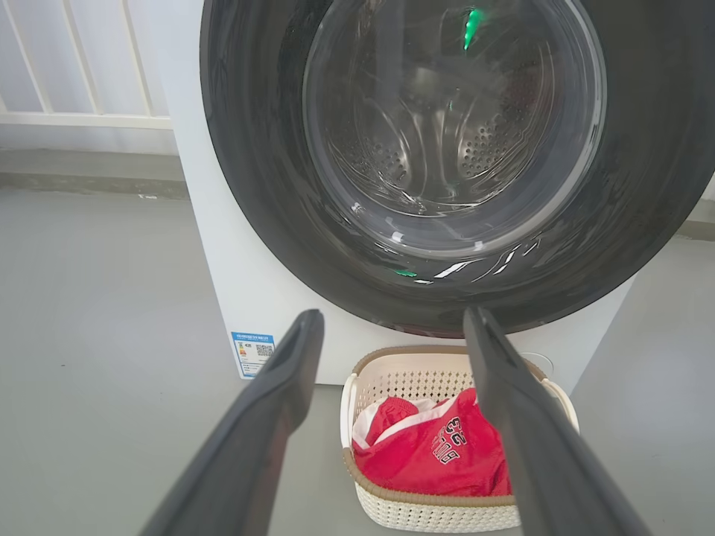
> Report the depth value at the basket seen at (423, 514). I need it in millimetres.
395
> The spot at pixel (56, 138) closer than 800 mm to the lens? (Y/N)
N
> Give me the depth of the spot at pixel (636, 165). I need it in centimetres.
34.5
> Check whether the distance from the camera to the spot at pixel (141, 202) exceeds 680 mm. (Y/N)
Y
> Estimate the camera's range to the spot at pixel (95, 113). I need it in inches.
48.3
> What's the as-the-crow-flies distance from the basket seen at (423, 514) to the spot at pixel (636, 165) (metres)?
0.435
